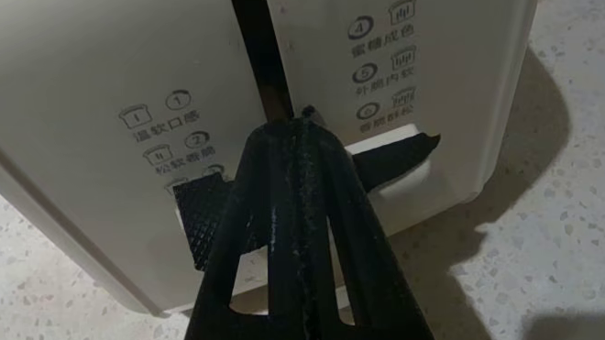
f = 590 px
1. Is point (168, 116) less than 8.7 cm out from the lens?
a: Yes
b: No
b
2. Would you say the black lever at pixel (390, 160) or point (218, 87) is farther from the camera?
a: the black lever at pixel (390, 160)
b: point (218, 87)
a
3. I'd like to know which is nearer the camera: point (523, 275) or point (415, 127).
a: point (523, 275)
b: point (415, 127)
b
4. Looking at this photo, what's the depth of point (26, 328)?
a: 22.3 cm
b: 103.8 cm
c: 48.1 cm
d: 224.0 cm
a
